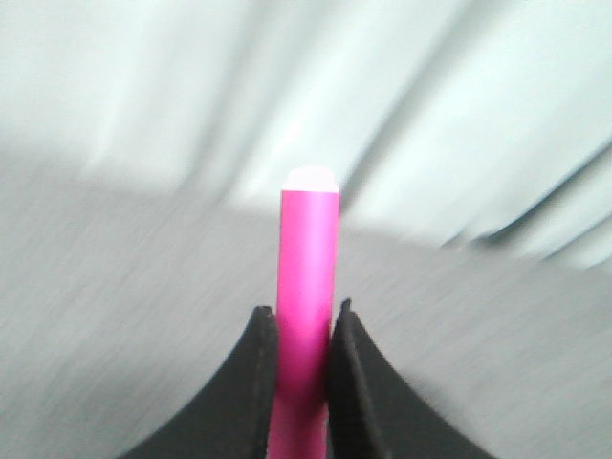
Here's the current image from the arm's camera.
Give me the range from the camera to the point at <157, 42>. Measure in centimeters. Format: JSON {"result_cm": 28.6}
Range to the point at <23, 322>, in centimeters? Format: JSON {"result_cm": 24.6}
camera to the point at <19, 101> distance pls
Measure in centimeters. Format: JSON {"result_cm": 31.9}
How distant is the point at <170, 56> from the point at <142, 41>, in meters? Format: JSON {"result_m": 0.017}
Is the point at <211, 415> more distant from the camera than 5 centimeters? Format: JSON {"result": true}
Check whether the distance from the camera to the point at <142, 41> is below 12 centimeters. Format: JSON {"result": false}
